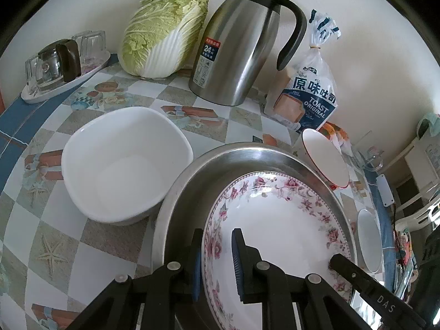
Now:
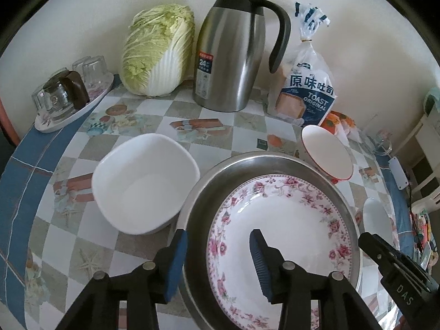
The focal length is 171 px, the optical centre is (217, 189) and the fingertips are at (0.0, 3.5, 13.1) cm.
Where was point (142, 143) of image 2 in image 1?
[130, 116]
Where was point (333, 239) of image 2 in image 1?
[332, 249]
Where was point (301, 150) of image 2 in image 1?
[300, 151]
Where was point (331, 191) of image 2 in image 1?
[330, 198]
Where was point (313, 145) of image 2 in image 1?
[313, 148]
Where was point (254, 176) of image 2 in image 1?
[256, 169]
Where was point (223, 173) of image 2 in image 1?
[219, 159]
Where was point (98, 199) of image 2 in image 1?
[67, 176]
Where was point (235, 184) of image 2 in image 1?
[234, 174]
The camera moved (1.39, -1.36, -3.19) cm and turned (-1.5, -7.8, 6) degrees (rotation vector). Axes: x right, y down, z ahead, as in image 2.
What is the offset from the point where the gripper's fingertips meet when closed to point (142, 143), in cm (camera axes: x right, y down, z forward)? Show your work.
Match in image 1: (130, 116)
Lens distortion: too large to triangulate
Depth by eye: about 18.8 cm
Right of the camera: about -9.0 cm
Down from the camera: about -5.6 cm
Offset = (right, down, depth) - fingertips = (-9.0, -5.6, 18.8) - (0.0, 3.5, 13.1) = (-9.0, -9.1, 5.7) cm
Between the fingers? no
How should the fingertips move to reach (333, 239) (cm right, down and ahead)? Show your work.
Match in image 1: (332, 249)
Lens distortion: large, but it mostly cancels out here
Without the rotation = (332, 249) rotated by (1.5, 7.8, -6) degrees = (375, 236)
Parallax in x = 375 - 333 = 42 px
Pixels from centre = 375 - 217 = 158 px
Depth = (focal length * move right - pixels from centre * move ahead) / parallax = (171 * 1.39 - 158 * (-3.19)) / 42 = (237.69 - (-504.02)) / 42 = 741.71 / 42 = 17.7 cm
Right of the camera: about 15.1 cm
Down from the camera: about 6.4 cm
Offset = (right, down, depth) - fingertips = (15.1, 6.4, 17.7) - (0.0, 3.5, 13.1) = (15.1, 2.9, 4.6) cm
Between the fingers? no
